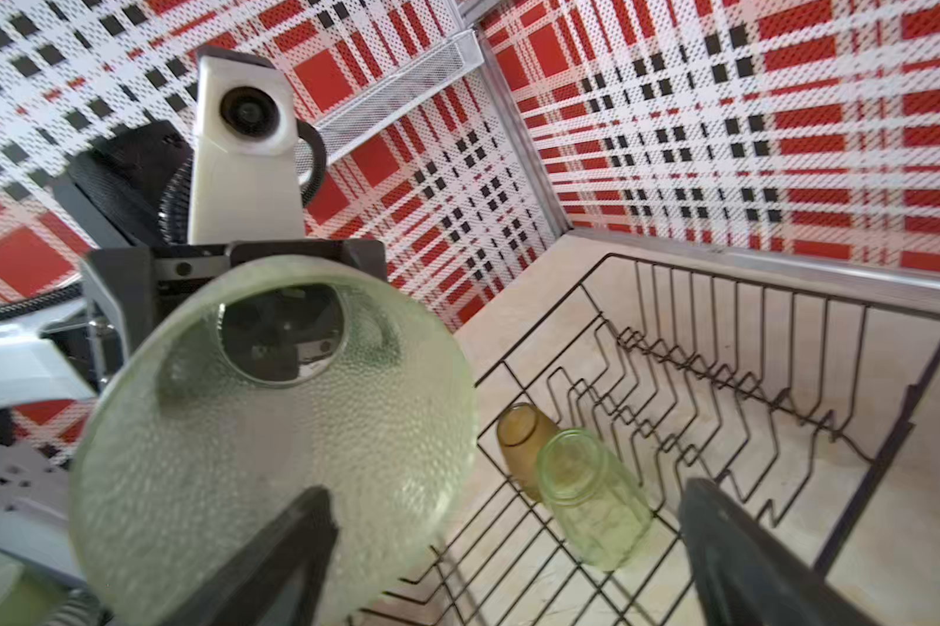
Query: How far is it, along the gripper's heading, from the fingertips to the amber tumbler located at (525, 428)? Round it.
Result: Close to 23 cm.
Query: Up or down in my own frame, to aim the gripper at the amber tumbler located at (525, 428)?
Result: Shift down.
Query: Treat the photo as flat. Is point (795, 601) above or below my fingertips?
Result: In the photo, point (795, 601) is below the fingertips.
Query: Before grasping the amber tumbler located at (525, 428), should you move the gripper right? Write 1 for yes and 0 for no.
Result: 1
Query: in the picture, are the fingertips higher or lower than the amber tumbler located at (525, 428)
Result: The fingertips are lower in the picture.
